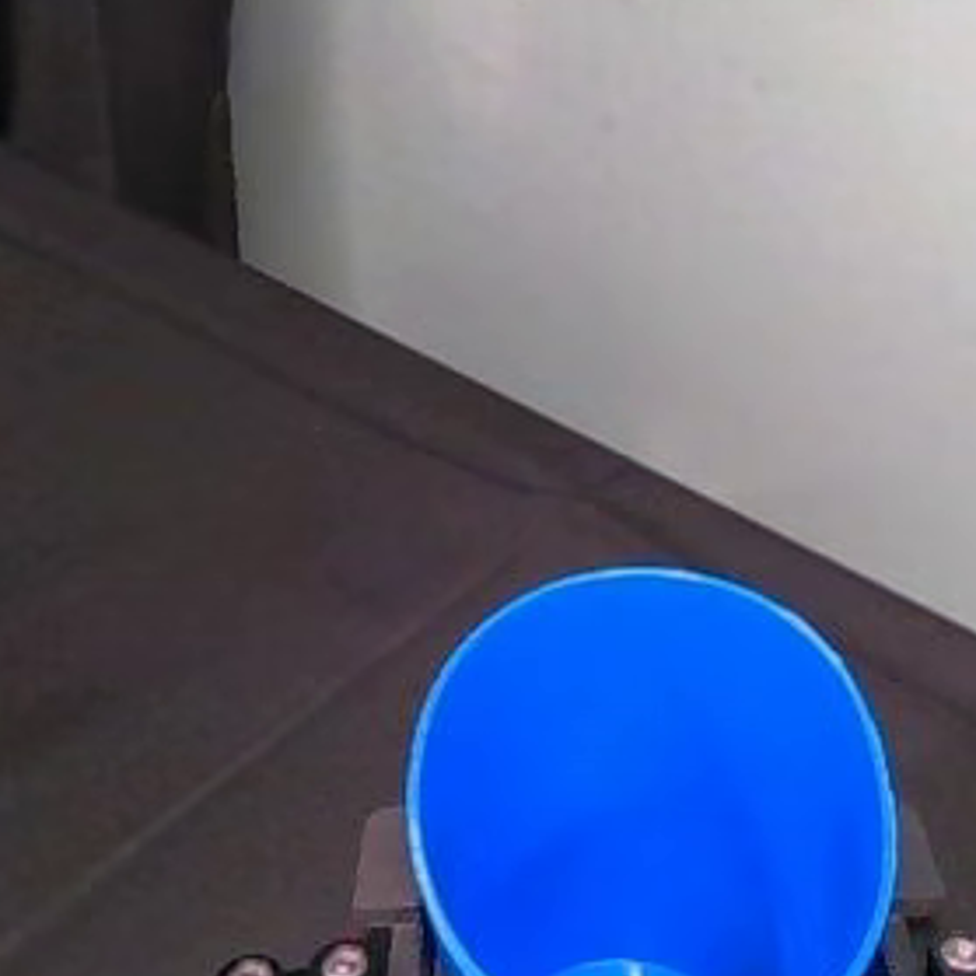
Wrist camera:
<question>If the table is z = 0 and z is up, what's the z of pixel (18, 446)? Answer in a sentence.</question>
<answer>It's 0.000 m up.</answer>
